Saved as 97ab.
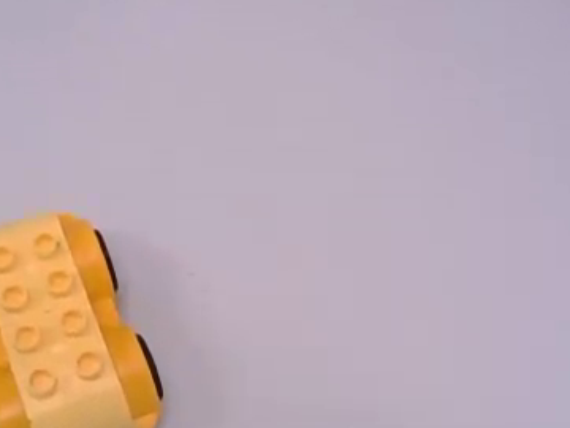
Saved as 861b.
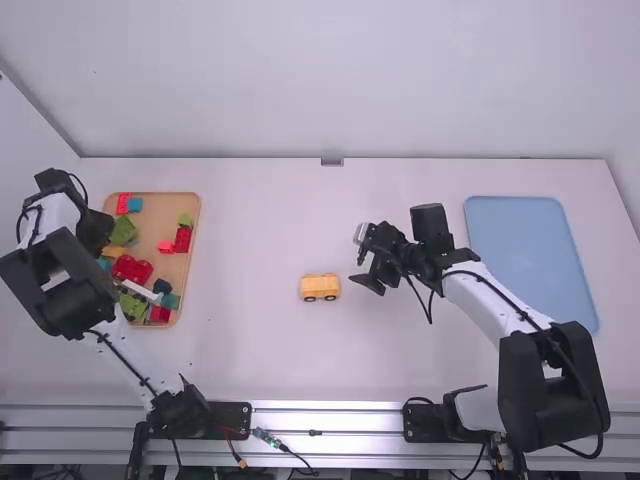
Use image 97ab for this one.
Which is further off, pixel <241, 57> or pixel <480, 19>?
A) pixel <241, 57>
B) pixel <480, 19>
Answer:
B
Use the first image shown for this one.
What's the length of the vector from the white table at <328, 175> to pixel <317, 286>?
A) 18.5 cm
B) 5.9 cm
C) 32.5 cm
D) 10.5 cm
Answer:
B
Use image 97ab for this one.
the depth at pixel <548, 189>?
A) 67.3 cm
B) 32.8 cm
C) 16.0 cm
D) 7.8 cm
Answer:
B
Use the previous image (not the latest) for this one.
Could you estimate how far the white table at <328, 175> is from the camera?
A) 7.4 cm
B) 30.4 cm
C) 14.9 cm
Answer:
B
